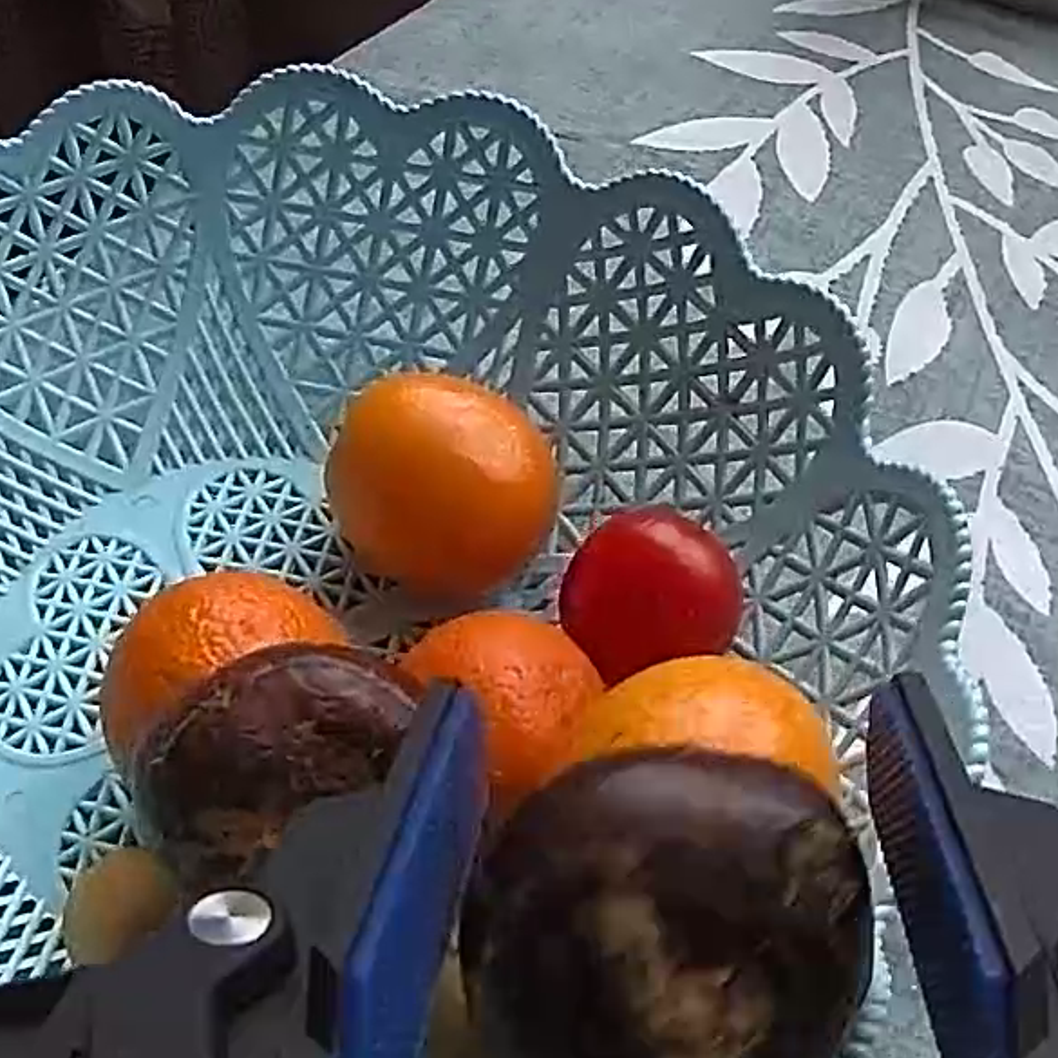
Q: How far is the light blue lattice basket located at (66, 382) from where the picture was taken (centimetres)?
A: 20.1 centimetres
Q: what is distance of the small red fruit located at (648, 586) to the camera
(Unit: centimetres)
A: 16.7 centimetres
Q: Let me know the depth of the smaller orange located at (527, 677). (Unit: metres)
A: 0.149 metres
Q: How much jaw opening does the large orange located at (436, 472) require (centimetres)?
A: 4.0 centimetres
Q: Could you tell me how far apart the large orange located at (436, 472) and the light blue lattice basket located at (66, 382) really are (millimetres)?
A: 87 millimetres
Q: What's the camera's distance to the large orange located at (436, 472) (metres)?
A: 0.181 metres
